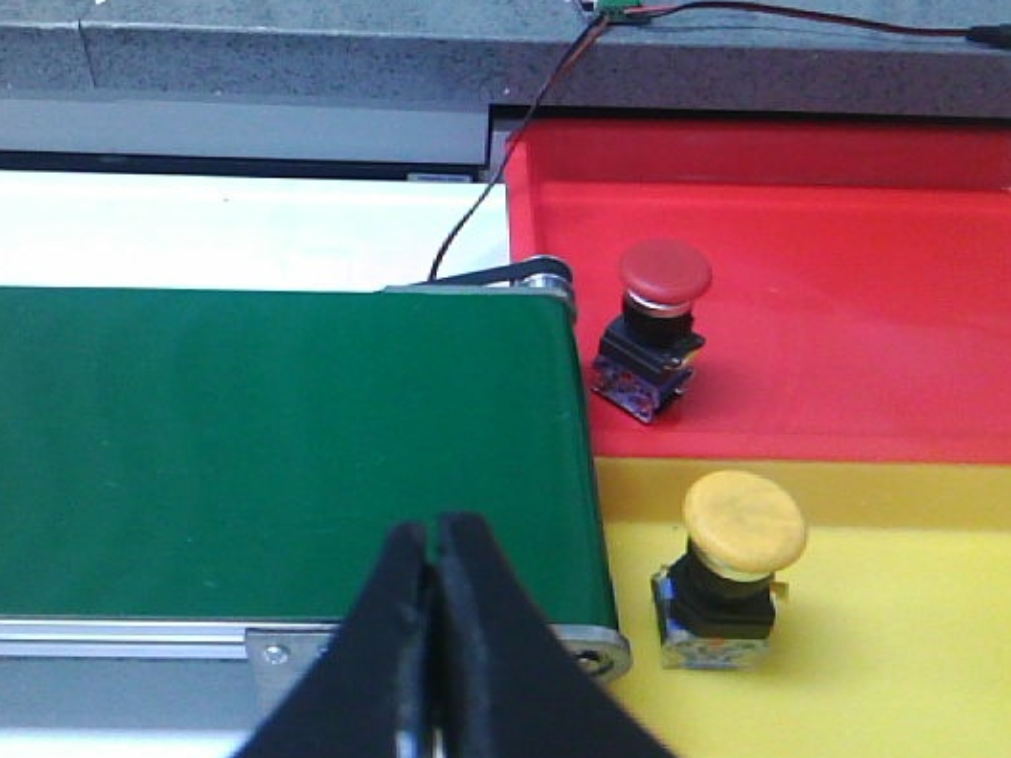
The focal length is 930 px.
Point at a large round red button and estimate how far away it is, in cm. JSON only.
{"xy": [669, 272], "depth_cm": 38.3}
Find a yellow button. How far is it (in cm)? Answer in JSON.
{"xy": [745, 521], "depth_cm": 29.5}
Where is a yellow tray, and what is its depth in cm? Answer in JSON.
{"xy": [895, 701], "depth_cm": 33.1}
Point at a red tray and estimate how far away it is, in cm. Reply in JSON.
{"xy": [874, 311], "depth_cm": 48.4}
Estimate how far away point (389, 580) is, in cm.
9.5
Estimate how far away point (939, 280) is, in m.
0.502
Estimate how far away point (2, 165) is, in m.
0.580
